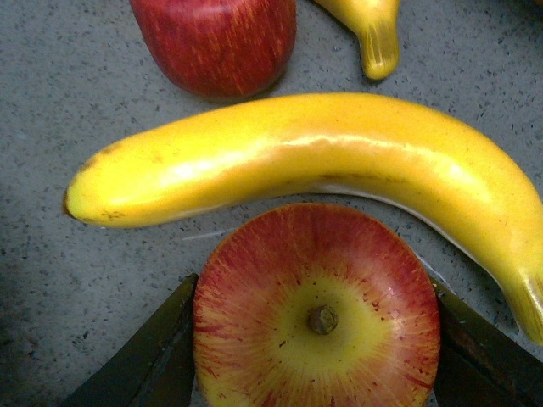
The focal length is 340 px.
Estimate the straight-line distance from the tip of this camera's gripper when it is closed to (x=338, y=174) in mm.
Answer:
44

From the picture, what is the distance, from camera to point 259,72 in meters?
0.139

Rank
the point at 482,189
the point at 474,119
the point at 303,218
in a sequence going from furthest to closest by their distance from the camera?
the point at 474,119 → the point at 482,189 → the point at 303,218

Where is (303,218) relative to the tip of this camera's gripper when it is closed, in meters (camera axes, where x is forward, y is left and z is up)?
(-0.019, 0.001, 0.019)

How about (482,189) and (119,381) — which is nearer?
(119,381)

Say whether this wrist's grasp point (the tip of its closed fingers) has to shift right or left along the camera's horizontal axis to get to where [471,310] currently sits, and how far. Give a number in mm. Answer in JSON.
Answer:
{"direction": "right", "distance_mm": 37}

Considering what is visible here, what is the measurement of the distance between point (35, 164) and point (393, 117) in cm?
16.4

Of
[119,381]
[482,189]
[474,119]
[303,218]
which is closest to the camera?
[119,381]

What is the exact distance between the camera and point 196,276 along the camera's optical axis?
0.291 feet

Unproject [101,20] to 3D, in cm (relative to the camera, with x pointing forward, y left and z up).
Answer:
(18.7, 9.4, 10.5)

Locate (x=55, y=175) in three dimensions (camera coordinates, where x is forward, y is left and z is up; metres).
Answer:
(0.161, 0.103, 0.016)

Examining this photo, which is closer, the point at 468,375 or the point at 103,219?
the point at 468,375

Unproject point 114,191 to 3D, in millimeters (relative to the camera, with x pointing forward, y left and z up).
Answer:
(124, 58, 6)

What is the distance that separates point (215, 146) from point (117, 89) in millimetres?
88

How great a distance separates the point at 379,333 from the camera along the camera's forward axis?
0.249ft

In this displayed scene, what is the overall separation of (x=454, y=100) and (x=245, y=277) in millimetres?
147

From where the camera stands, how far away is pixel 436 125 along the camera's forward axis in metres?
0.122

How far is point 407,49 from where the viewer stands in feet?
0.574

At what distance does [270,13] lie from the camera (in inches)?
4.76

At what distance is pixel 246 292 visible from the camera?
77 millimetres

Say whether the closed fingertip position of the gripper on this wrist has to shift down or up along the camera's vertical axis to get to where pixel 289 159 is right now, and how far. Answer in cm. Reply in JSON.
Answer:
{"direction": "up", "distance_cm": 3.9}

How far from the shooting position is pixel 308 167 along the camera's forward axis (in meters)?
0.123

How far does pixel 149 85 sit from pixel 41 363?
13.6 centimetres

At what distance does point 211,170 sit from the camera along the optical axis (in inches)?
4.78

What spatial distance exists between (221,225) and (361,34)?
0.111m

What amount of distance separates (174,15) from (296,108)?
0.172ft

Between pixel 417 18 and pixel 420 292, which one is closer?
pixel 420 292
